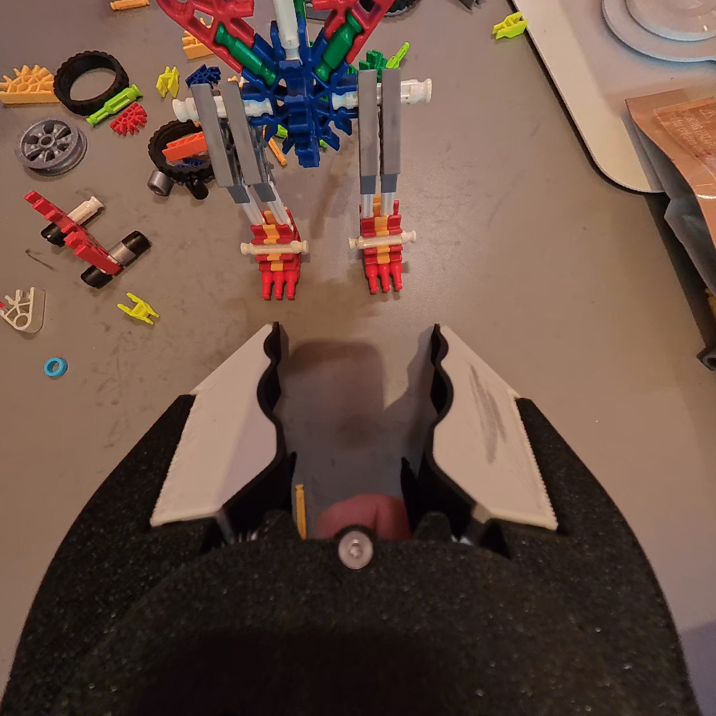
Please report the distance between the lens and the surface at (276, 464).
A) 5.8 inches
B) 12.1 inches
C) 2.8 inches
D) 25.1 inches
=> C)
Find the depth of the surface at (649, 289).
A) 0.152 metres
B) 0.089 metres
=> A)
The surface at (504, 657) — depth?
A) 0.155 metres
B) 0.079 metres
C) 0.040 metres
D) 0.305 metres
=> C)
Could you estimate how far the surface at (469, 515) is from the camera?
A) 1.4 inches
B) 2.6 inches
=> B)
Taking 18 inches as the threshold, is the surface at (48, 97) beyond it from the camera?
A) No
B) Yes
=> A)
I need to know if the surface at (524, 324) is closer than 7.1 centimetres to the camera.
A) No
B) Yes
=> A)
